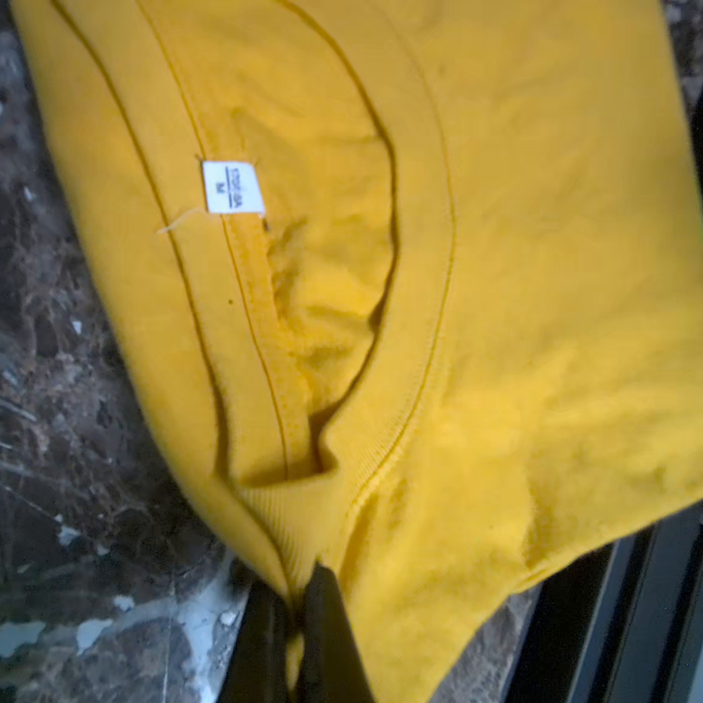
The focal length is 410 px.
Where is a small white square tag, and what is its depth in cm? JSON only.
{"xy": [230, 178], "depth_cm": 11.5}
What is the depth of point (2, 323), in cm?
11.4
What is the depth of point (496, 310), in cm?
13.1
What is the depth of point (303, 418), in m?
0.12
